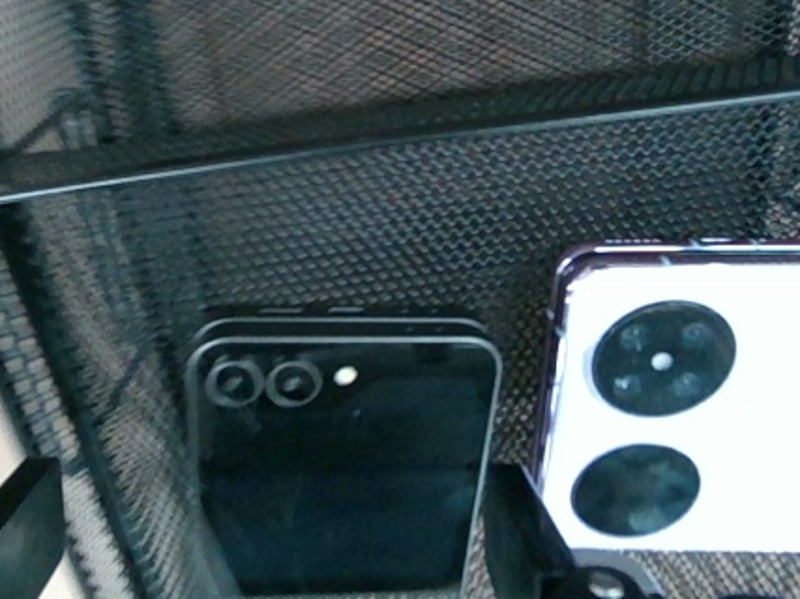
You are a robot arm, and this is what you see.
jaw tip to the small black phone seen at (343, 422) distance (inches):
0.8
